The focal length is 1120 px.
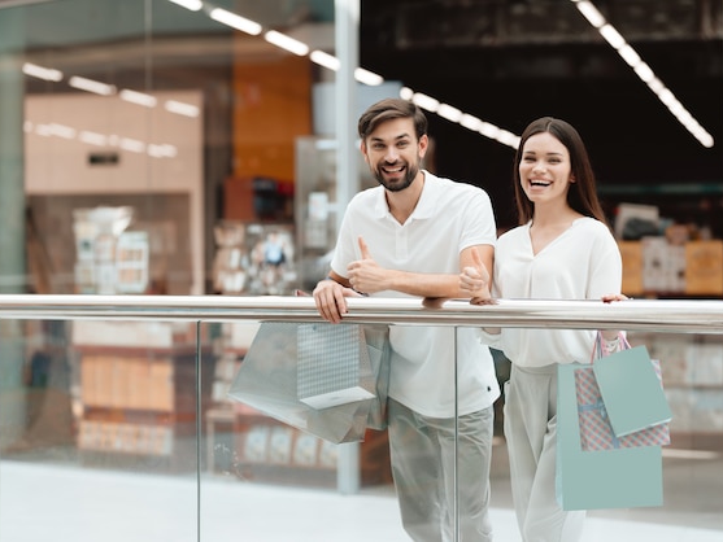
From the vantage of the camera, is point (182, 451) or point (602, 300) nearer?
point (602, 300)

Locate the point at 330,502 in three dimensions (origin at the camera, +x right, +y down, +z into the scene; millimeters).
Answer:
(-122, 906, 4394)

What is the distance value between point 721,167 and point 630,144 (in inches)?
23.3

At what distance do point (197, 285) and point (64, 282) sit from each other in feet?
3.87

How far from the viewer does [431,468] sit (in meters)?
3.66

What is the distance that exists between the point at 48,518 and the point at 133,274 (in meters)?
3.31

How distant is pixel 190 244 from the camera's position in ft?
25.3

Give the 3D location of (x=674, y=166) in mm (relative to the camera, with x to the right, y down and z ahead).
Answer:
(1876, -627, 6752)

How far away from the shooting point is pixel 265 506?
14.2 feet

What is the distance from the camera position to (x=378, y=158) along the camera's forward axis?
142 inches

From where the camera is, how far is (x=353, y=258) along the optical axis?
12.2 feet

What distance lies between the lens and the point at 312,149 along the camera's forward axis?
7.32 m

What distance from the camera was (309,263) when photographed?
731 centimetres

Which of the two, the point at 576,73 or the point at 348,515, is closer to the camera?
the point at 348,515

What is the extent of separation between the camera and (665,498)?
11.4 feet

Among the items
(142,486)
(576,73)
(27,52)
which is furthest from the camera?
(27,52)

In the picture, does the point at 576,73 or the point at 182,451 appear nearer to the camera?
the point at 182,451

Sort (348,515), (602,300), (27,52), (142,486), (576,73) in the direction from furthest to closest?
1. (27,52)
2. (576,73)
3. (142,486)
4. (348,515)
5. (602,300)

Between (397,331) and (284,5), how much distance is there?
4283mm

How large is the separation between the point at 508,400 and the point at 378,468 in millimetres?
679

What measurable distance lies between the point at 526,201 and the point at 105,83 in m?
5.09

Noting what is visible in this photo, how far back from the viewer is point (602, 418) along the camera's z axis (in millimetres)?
3396

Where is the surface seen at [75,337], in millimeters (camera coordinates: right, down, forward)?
(-2012, 471, 7912)
